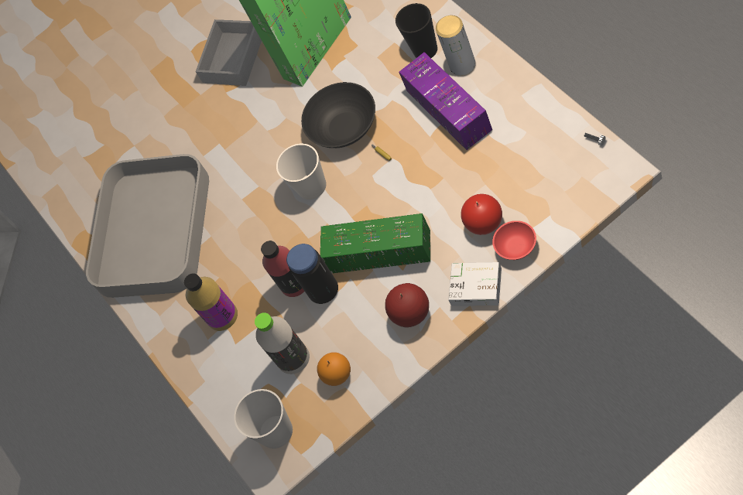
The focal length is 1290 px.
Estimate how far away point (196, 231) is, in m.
2.523
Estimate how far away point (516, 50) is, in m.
3.411
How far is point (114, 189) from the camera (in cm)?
266.1
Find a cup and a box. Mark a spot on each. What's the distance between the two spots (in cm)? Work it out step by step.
Cup: pixel (417, 29), depth ≈ 259.8 cm
Box: pixel (446, 100), depth ≈ 245.9 cm
Difference in the image plane ≈ 16.8 cm
Depth difference = 259.8 - 245.9 = 13.9 cm
Straight-line distance = √(difference in the image plane² + depth difference²) = √(16.8² + 13.9²) = 21.8 cm
